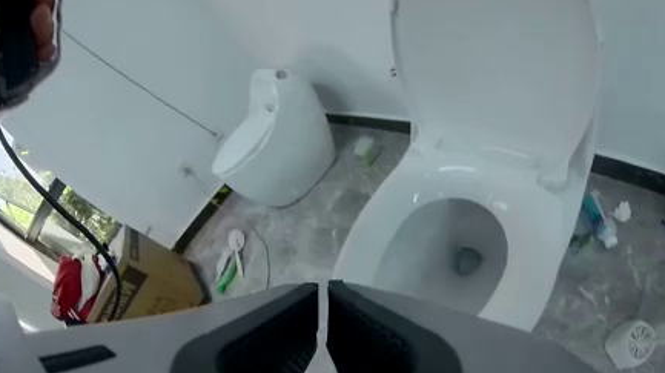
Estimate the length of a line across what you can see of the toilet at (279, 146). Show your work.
Physical span ≈ 63.4 cm
Opposite edges: (255, 202), (308, 84)
Span in pixels = √((308 − 255)² + (202 − 84)²) = 129 px
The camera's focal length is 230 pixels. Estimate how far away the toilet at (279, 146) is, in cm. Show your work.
Distance = focal length × physical span / span in pixels = 230 × 63.4 / 129 = 113.0 cm
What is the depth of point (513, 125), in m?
0.343
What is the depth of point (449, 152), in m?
0.449
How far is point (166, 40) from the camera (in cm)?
121.4
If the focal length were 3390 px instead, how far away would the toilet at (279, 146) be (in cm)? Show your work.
Distance = focal length × physical span / span in pixels = 3390 × 63.4 / 129 = 1666.1 cm
